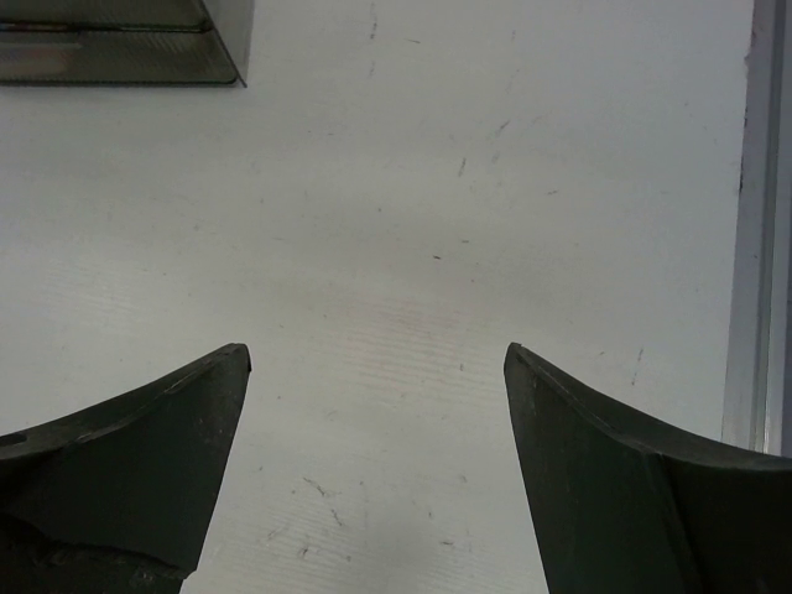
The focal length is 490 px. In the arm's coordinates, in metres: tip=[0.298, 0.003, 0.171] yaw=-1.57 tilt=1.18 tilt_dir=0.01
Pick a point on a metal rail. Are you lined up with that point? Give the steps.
Metal rail: at (757, 223)
Spot straight below the gripper: (393, 403)
Gap right in the image ≈ 0.246 m
Gap up in the image ≈ 0.121 m
Image right, in the arm's axes = (cos(yaw), sin(yaw)) = (cos(-1.57), sin(-1.57)) = (0.001, -1.000)
Image up, in the arm's axes = (-sin(yaw), cos(yaw)) = (1.000, 0.001)
Move = gap right × image right + gap up × image up = 0.246 × (0.001, -1.000) + 0.121 × (1.000, 0.001) = (0.121, -0.246) m
New position = tip + move = (0.298, 0.003) + (0.121, -0.246) = (0.419, -0.243) m
Distance to move = √(0.121² + (-0.246)²) = 0.274 m
Lined up (within 0.02 m)? 0.274 ≥ 0.02, so no
